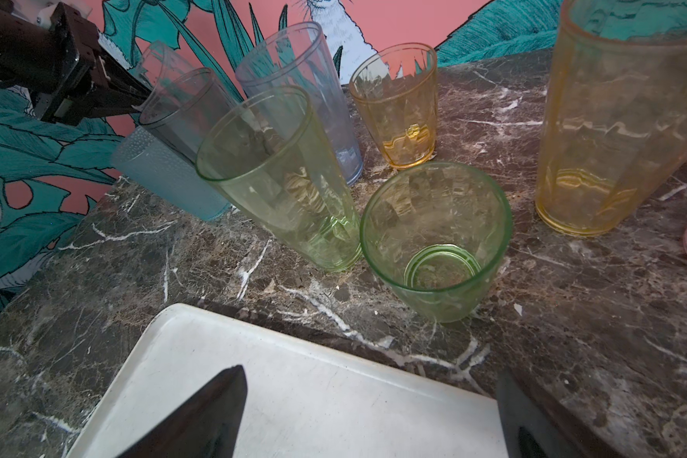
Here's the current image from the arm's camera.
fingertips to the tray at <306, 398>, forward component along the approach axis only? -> Approx. 6.7 cm.
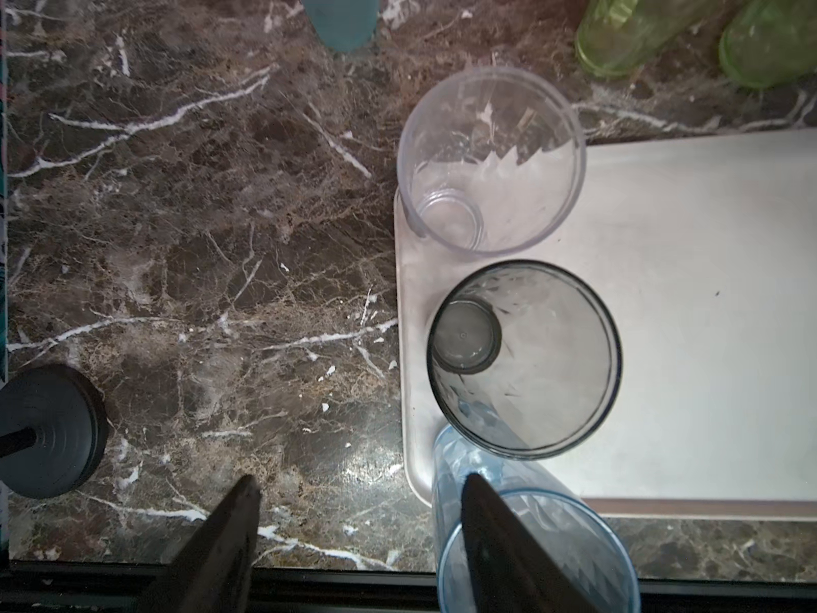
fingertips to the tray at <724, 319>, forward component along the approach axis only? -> Approx. 17.0 cm.
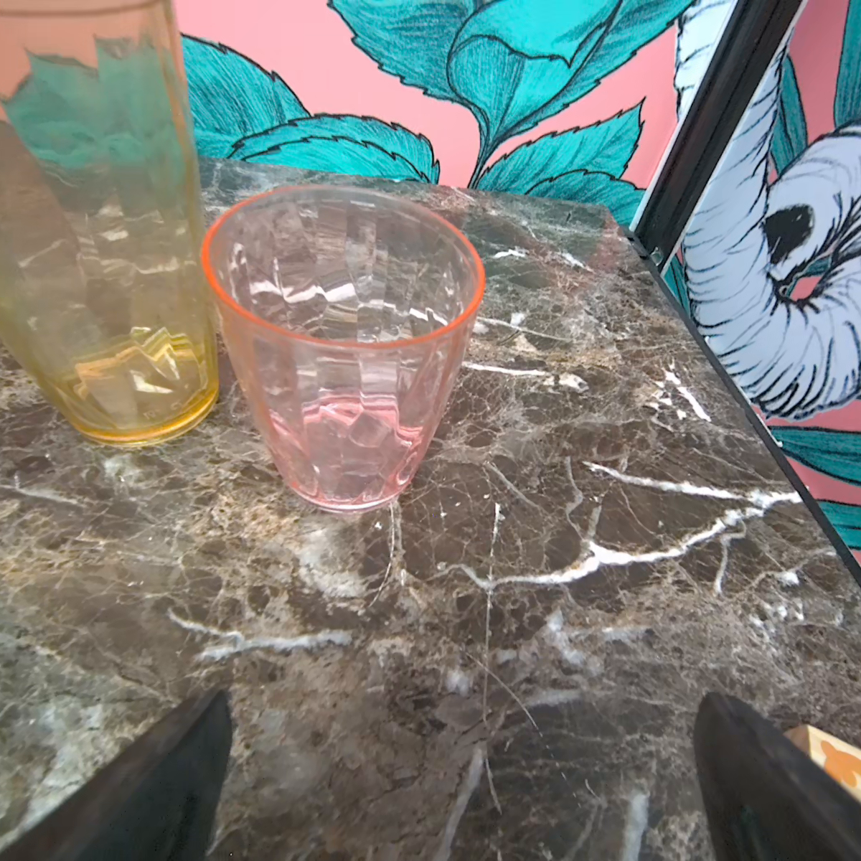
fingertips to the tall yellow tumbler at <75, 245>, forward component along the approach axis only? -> Approx. 8.0 cm.
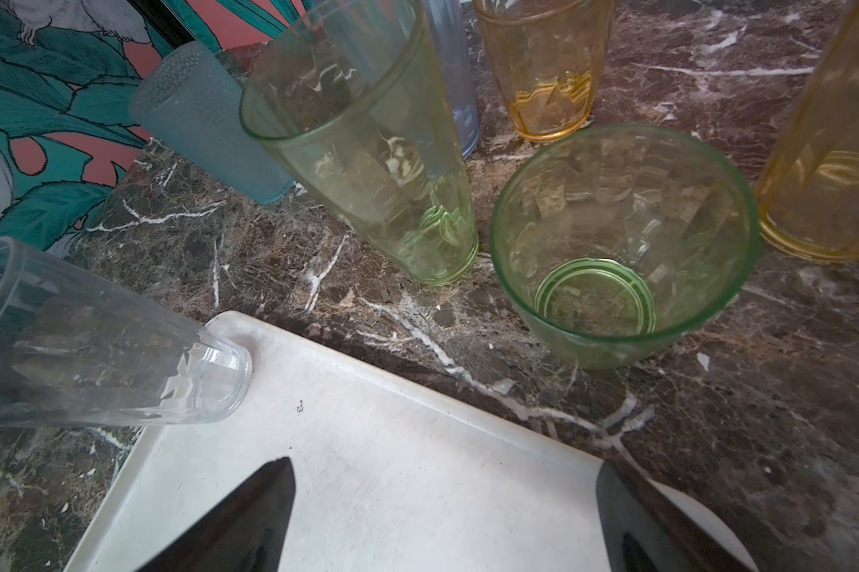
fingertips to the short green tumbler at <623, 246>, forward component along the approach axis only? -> Approx. 10.7 cm.
